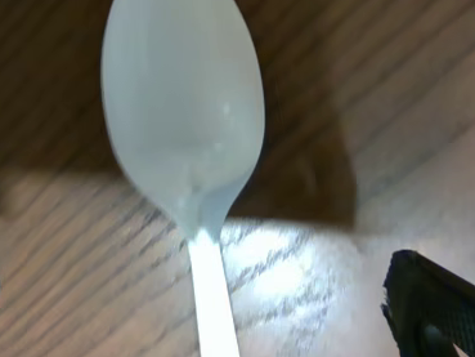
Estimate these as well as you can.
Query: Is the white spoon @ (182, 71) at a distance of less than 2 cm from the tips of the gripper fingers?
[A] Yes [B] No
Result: [B] No
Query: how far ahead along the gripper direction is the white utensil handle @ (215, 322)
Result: 1.2 cm
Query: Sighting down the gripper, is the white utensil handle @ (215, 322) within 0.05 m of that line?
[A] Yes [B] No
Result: [A] Yes
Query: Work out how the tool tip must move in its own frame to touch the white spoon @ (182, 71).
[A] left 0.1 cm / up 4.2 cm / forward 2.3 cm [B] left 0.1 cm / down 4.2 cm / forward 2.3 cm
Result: [A] left 0.1 cm / up 4.2 cm / forward 2.3 cm
